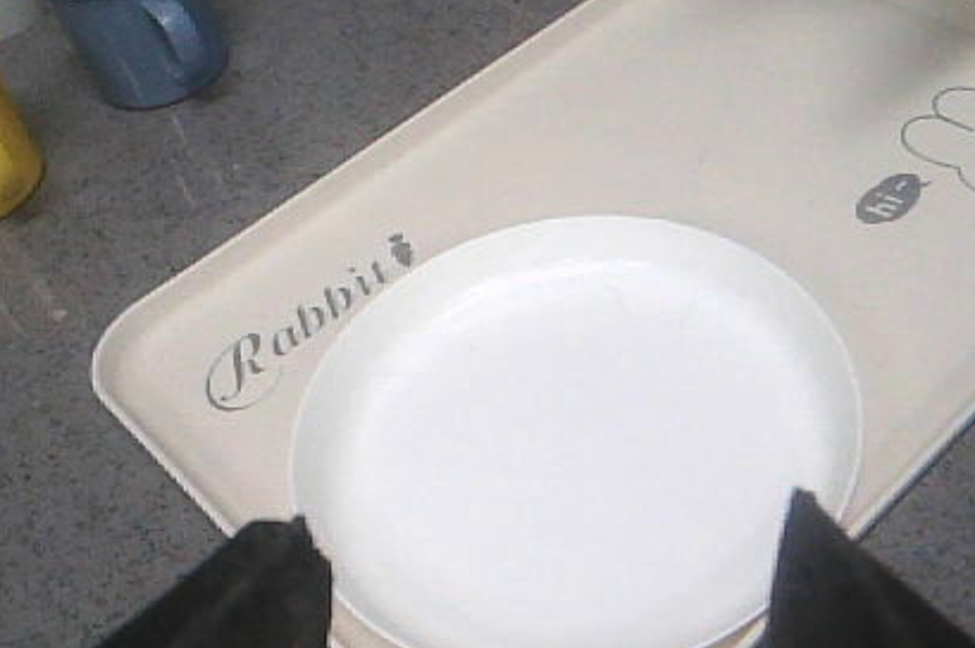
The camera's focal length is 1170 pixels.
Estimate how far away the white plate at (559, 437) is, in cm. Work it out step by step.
True span ≈ 18.1 cm
Edges: (294, 449), (859, 449)
Apparent span = 859 − 294 = 565 px
Depth = focal length × true span ÷ apparent span = 1170 × 18.1 ÷ 565 = 37.5 cm
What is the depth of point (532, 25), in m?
0.563
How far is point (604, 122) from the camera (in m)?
0.502
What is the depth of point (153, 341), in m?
0.451
